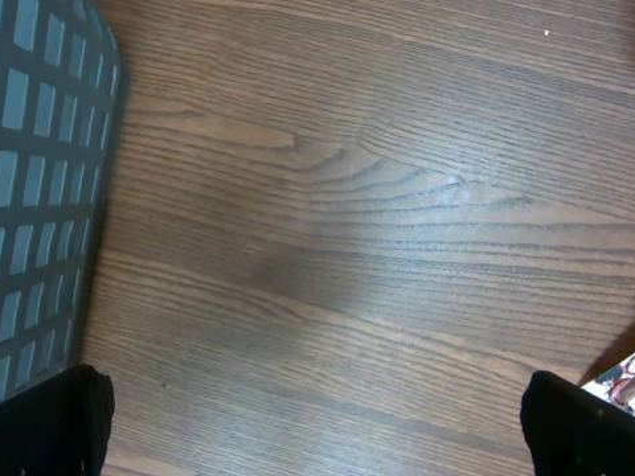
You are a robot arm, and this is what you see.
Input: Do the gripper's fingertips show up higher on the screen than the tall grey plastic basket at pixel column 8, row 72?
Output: No.
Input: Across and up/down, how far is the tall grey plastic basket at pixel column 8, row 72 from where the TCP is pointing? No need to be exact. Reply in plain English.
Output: The sideways and vertical offset from the gripper's axis to the tall grey plastic basket is 14 cm to the left and 6 cm up.
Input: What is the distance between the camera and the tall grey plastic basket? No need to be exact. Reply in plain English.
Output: Along the camera's viewing axis, the tall grey plastic basket is 19 cm out.
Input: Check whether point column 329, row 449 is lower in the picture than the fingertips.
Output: Yes.
